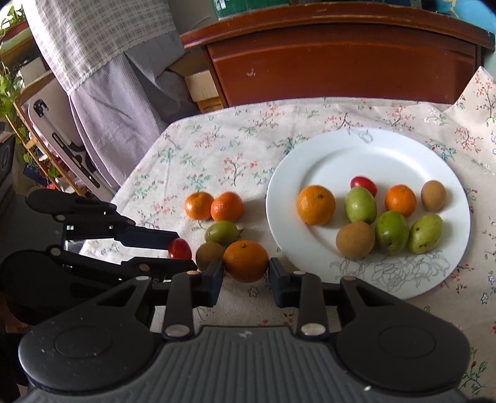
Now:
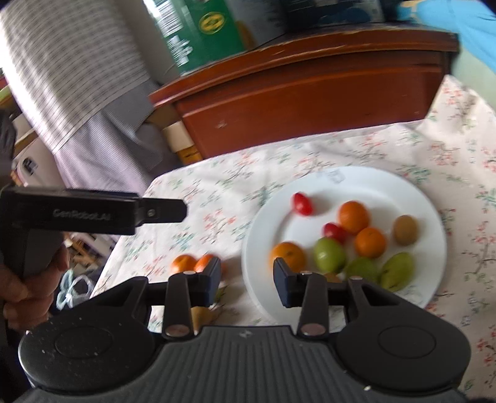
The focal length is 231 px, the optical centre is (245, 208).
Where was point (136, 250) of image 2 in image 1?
[145, 189]
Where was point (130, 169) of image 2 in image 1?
[146, 114]
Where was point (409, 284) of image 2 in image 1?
[436, 248]
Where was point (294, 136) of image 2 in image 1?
[323, 95]
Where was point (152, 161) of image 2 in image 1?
[169, 109]
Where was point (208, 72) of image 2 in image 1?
[247, 19]
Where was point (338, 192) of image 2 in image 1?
[368, 151]
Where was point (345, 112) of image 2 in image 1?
[378, 80]
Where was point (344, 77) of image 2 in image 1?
[382, 46]
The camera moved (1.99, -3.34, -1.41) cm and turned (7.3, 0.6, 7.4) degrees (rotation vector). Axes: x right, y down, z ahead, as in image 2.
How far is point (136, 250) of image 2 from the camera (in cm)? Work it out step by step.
In image 1: (145, 189)
Lens distortion: too large to triangulate
Depth by eye ~ 32.8 cm
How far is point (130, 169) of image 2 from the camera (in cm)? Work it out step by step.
In image 1: (146, 114)
Lens distortion: too large to triangulate
Depth by eye ~ 52.8 cm
